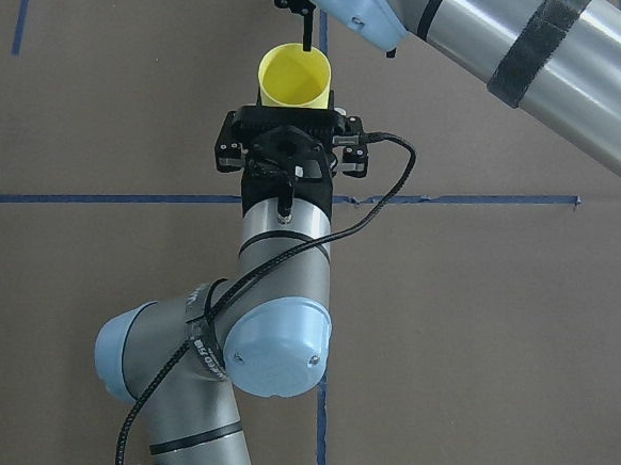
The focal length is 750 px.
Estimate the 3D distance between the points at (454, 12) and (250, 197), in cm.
25.0
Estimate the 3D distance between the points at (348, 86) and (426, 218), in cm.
20.6
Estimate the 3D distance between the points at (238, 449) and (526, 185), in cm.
50.7
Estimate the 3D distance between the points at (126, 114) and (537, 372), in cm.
58.8
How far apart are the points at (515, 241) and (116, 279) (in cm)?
46.8
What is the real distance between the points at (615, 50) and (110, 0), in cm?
78.8
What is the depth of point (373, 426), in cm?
80.1
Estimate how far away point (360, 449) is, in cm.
79.4
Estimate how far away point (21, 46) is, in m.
0.97
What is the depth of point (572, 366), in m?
0.83
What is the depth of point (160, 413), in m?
0.58
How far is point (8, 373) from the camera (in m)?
0.82
